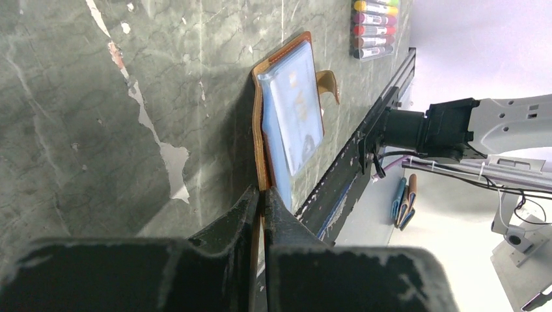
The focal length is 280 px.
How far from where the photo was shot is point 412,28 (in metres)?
0.62

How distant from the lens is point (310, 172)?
0.29 metres

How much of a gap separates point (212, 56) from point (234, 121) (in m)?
0.04

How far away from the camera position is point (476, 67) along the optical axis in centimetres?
60.2

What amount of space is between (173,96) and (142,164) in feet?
0.12

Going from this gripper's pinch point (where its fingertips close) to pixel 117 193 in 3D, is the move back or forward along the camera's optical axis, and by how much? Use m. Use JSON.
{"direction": "back", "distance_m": 0.024}

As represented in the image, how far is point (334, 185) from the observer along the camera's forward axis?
35.5cm

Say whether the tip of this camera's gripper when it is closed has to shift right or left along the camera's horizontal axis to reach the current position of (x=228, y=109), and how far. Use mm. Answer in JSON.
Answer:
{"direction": "left", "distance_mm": 23}

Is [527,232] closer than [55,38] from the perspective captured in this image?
No

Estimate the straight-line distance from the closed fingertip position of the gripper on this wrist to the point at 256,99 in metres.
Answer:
0.07

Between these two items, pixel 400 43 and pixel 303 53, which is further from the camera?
pixel 400 43

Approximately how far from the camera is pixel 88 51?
0.11 m

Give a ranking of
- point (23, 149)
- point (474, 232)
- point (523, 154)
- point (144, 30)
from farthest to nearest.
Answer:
1. point (474, 232)
2. point (523, 154)
3. point (144, 30)
4. point (23, 149)

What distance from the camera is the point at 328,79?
0.826 ft

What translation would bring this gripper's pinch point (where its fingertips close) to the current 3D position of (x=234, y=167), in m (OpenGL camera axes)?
(-0.021, 0.011, -0.040)

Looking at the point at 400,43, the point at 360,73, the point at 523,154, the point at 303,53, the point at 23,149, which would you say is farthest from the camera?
the point at 523,154

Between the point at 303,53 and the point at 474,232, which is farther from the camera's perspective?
the point at 474,232

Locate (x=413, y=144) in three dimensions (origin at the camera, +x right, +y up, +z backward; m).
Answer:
(0.214, 0.021, -0.435)

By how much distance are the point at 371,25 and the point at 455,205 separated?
0.91 metres

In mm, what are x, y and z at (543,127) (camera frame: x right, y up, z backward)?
(301, 34, -311)

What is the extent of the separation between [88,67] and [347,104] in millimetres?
288

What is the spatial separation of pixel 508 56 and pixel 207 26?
66.6 centimetres

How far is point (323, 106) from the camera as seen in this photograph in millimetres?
288

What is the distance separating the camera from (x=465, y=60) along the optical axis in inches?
23.82

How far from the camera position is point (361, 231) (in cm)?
52.1

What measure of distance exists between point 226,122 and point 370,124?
30.8 centimetres

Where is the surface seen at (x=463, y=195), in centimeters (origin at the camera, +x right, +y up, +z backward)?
(64.7, -13.1, -95.5)
